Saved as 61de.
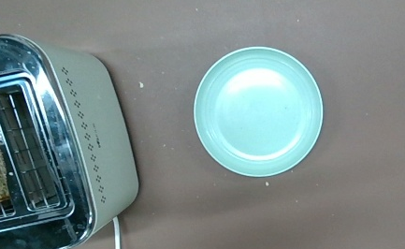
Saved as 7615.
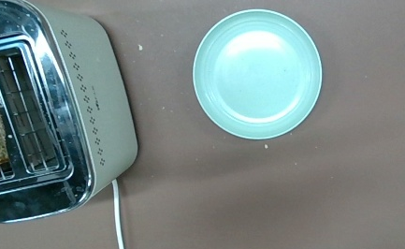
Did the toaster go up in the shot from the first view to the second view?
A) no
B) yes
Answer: B) yes
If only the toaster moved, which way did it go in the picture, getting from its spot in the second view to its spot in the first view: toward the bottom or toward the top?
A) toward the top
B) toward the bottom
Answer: B) toward the bottom
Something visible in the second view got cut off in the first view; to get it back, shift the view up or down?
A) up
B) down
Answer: B) down
